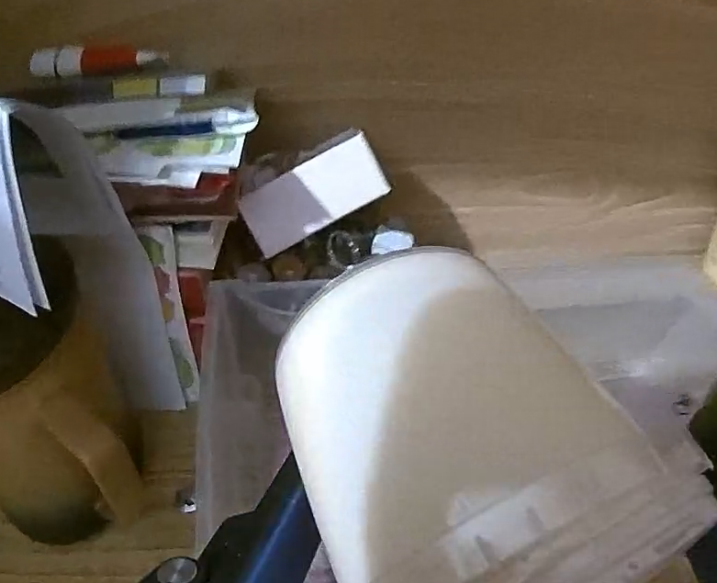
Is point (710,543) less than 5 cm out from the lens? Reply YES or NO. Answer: NO
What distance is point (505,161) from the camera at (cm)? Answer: The camera is 35.4 cm from point (505,161).
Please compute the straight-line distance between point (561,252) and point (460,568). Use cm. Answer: Roughly 36.8 cm.
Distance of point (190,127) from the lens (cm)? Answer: 23.5 cm or so.
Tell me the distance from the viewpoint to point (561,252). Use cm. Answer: It's about 40.4 cm away.
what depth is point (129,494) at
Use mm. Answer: Depth: 187 mm.
